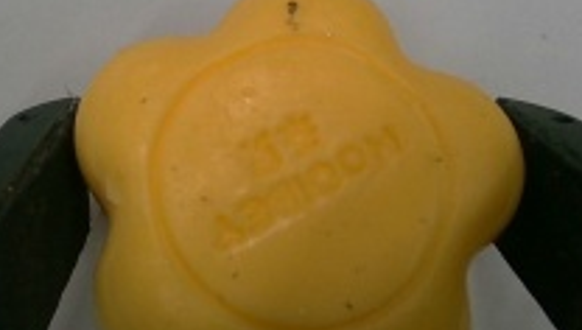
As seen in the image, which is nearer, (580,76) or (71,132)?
(71,132)

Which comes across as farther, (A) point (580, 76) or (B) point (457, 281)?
(A) point (580, 76)

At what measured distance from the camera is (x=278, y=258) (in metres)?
0.067

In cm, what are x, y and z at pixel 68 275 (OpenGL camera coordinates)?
(-3.1, -1.6, -8.4)

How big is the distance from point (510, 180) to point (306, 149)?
2.7 centimetres

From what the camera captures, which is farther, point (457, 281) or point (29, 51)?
point (29, 51)

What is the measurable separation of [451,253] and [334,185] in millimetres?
16

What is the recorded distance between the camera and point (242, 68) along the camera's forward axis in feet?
0.230

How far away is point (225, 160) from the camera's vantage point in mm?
68

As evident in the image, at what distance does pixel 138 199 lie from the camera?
68 millimetres

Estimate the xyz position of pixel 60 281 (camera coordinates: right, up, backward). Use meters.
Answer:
(-0.031, -0.016, -0.081)

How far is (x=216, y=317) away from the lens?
0.219ft

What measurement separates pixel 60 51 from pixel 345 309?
7.9cm

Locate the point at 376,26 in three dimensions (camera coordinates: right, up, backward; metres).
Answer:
(0.011, 0.018, -0.077)

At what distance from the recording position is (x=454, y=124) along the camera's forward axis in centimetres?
7.5

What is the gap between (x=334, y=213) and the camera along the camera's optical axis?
0.224 feet

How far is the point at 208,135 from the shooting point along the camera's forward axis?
0.068 meters

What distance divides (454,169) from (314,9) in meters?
0.025

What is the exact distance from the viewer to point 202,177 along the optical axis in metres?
0.067

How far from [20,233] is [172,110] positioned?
23 mm
